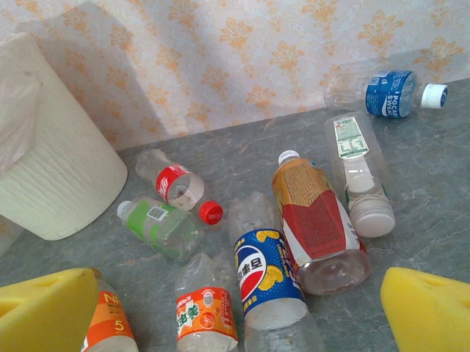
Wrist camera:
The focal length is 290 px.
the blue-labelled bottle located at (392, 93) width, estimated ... 62 mm
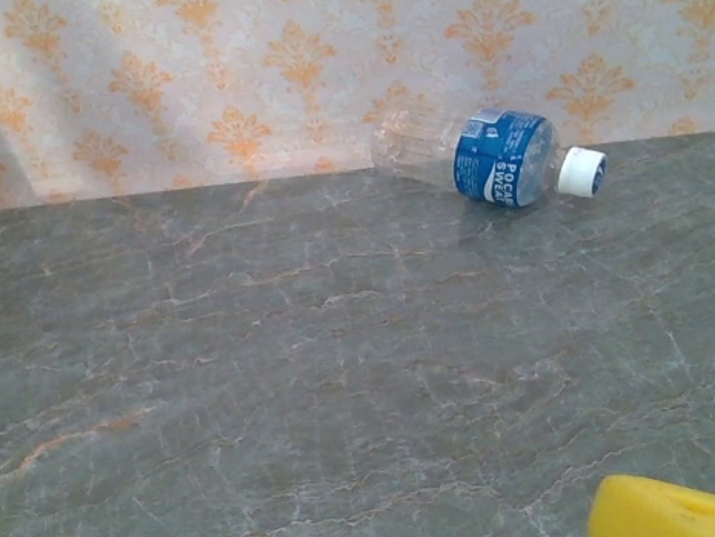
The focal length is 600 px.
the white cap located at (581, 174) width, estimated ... 24 mm
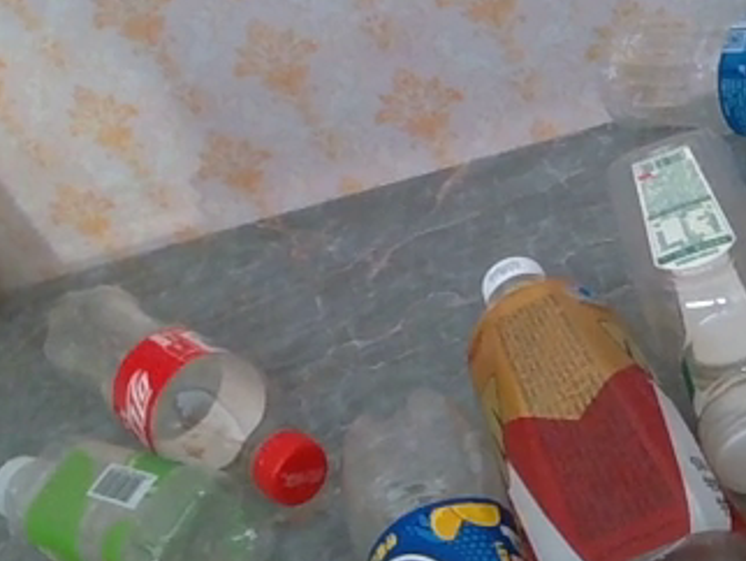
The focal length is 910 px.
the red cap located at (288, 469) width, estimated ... 29 mm
